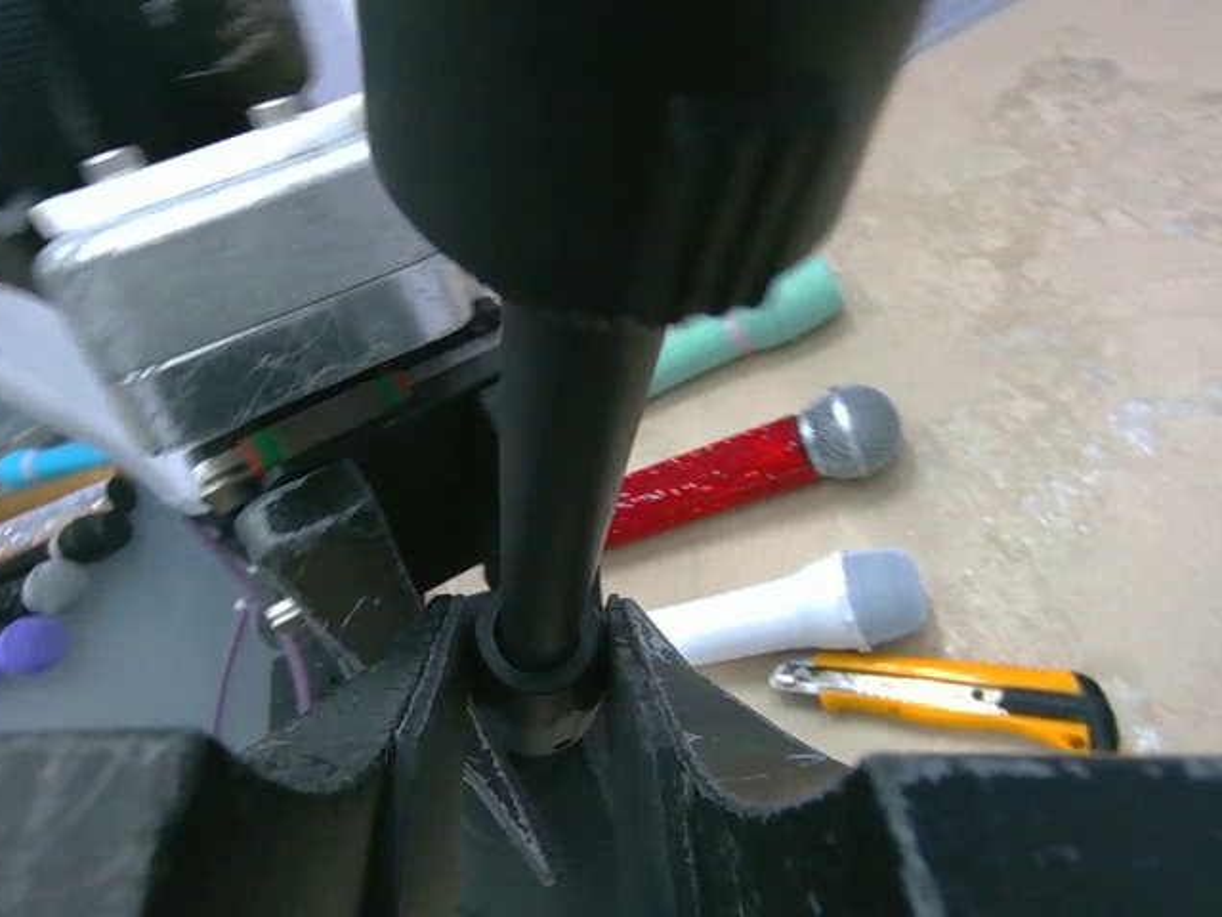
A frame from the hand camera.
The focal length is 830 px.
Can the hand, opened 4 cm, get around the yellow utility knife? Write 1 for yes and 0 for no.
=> 1
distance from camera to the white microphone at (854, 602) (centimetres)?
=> About 38 cm
